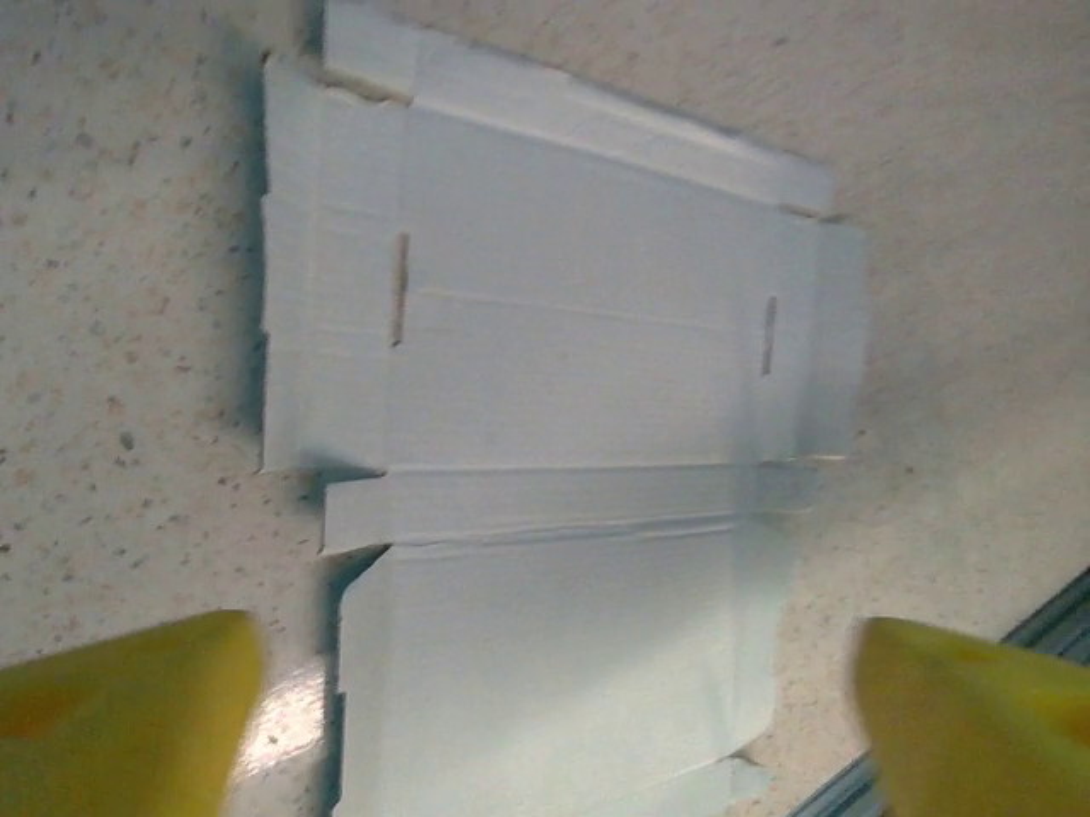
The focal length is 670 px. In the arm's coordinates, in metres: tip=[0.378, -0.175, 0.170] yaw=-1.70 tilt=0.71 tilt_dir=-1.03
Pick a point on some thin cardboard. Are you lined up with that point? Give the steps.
Thin cardboard: pixel (566, 310)
Going straight down, the gripper lands at: (300, 488)
Gap right in the image ≈ 0.106 m
Gap up in the image ≈ 0.064 m
Image right, in the arm's axes = (cos(yaw), sin(yaw)) = (cos(-1.70), sin(-1.70)) = (-0.129, -0.992)
Image up, in the arm's axes = (-sin(yaw), cos(yaw)) = (0.992, -0.129)
Move = gap right × image right + gap up × image up = 0.106 × (-0.129, -0.992) + 0.064 × (0.992, -0.129) = (0.050, -0.113) m
Target = tip + move = (0.378, -0.175) + (0.050, -0.113) = (0.428, -0.288) m
Distance to move = √(0.050² + (-0.113)²) = 0.124 m
Lined up (within 0.02 m)? 0.124 ≥ 0.02, so no
